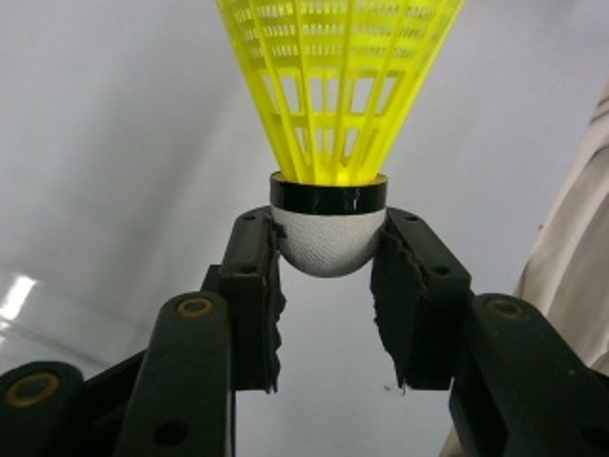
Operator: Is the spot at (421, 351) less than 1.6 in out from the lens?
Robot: no
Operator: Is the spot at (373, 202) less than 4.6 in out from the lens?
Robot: yes
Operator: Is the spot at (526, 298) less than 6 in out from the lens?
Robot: no
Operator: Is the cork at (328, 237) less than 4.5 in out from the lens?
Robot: yes
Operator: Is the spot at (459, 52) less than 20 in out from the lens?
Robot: yes
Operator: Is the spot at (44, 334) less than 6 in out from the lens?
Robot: no
